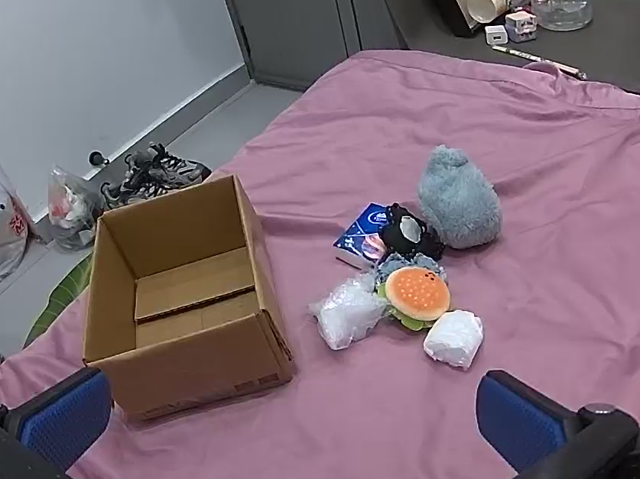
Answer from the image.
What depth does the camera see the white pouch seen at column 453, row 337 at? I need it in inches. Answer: 17.4in
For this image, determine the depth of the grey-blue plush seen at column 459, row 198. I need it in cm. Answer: 51.6cm
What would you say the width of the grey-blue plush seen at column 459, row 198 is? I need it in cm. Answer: 9.9cm
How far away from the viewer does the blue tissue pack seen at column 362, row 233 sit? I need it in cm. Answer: 57.9cm
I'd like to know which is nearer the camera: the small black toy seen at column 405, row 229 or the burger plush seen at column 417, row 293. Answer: the burger plush
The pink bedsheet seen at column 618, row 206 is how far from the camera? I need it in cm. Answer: 52.4cm
